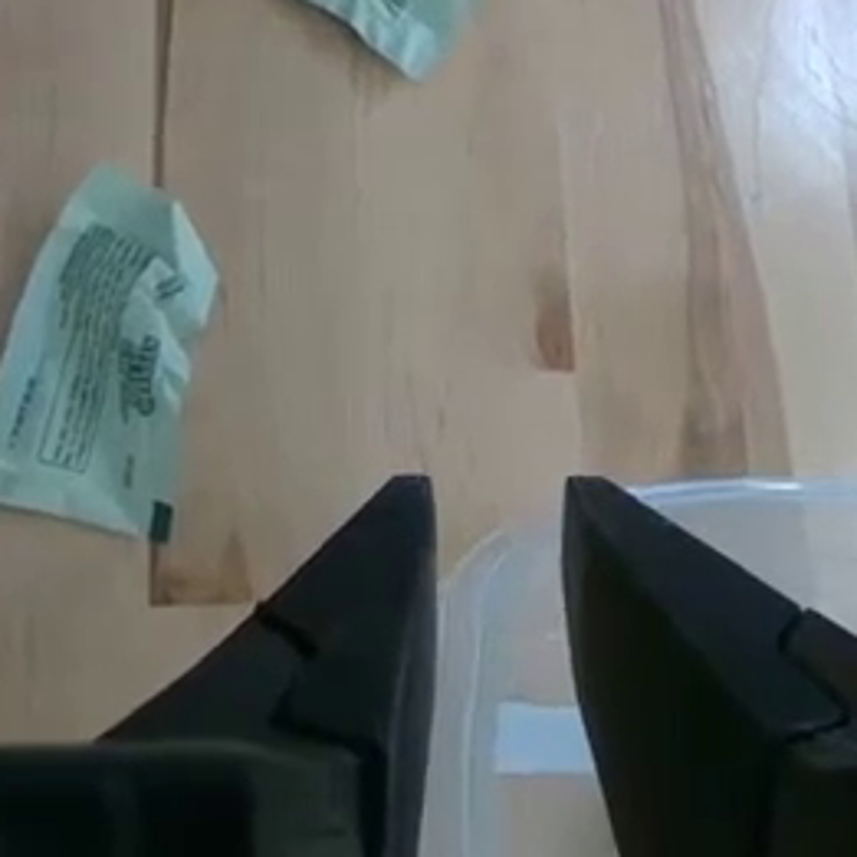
Input: The pale green-and-white packet at (x=87, y=402) — how wide is it in reality, in inches?
Output: Approximately 1 in
Input: Length of the pale green-and-white packet at (x=87, y=402) (longest side), in inches?
Output: Approximately 2 in
Input: From where this photo was taken, how far away is the pale green-and-white packet at (x=87, y=402), in inches?
Output: Approximately 7 in
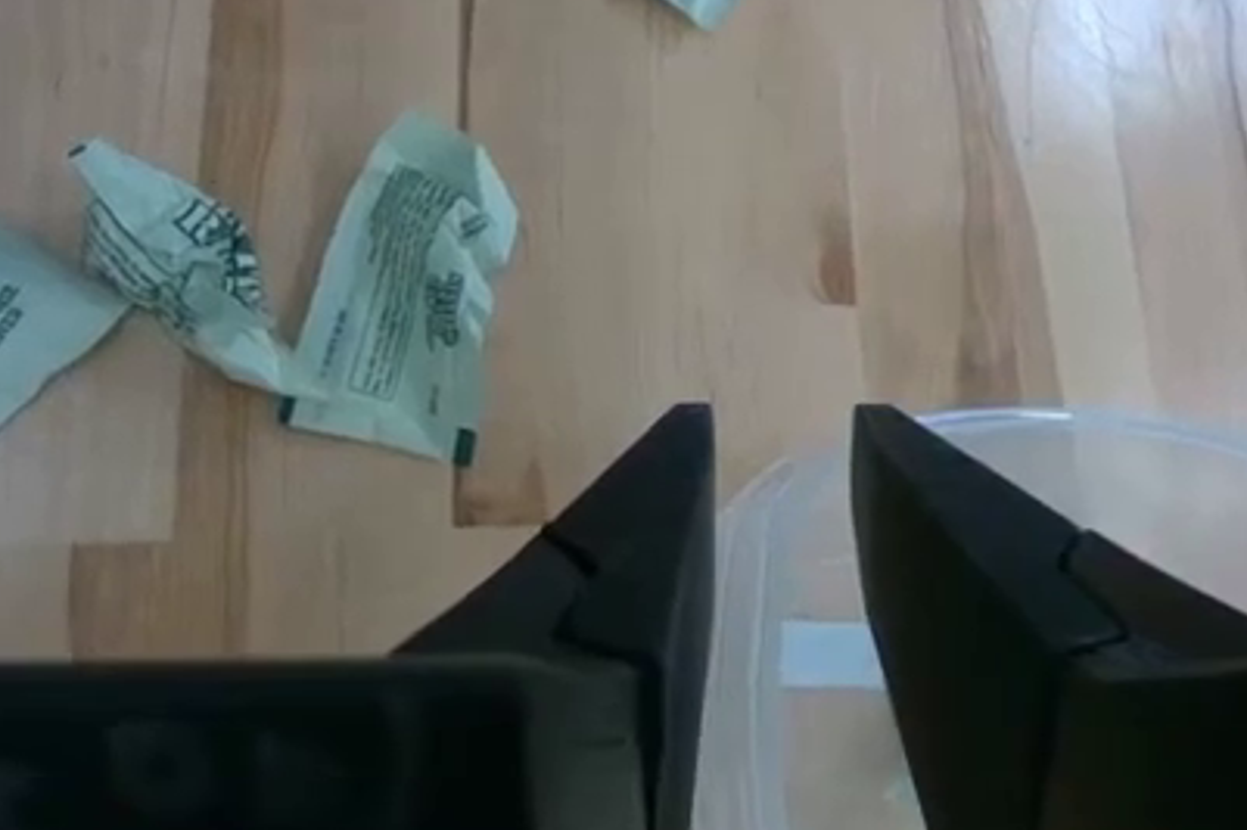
Input: From where this photo was taken, how far away is the pale green-and-white packet at (x=393, y=337), in inches?
Output: Approximately 7 in
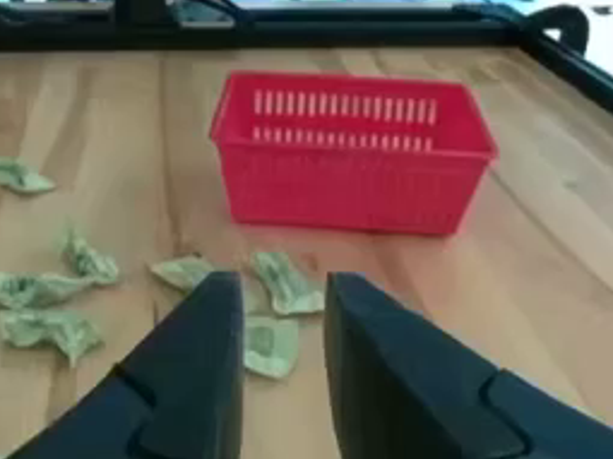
Input: From where this photo was taken, how far away is the red basket at (x=356, y=152), in inches?
Output: Approximately 16 in
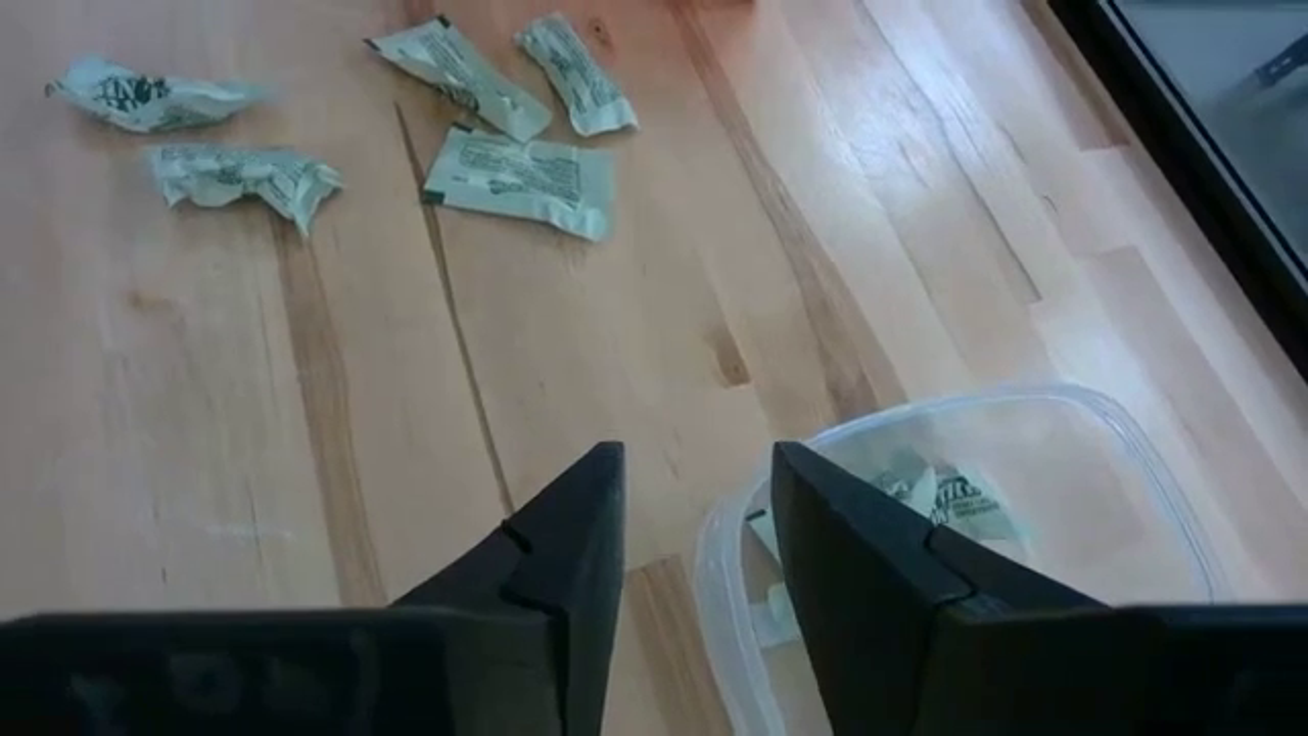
Input: From where this photo was taken, how far away is the pale green-and-white packet at (x=538, y=180), in inches?
Output: Approximately 9 in
